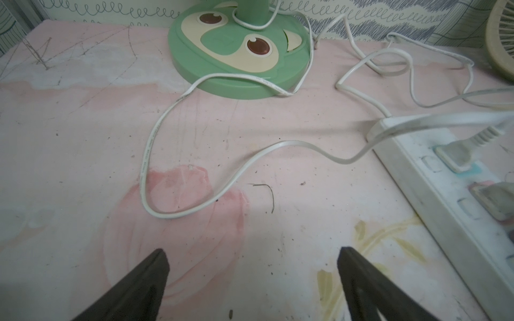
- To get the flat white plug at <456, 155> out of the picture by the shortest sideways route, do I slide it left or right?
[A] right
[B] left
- A
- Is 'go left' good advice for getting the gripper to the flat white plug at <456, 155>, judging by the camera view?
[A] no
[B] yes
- A
